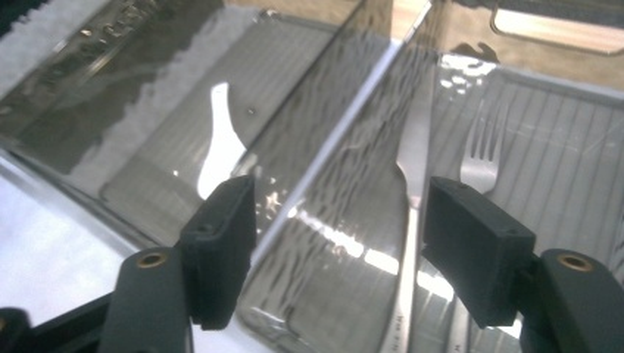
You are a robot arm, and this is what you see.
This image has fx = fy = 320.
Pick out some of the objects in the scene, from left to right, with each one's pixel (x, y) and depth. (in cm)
1. silver knife: [414, 146]; 23.9 cm
2. silver knife: [458, 337]; 17.8 cm
3. silver fork: [481, 153]; 22.7 cm

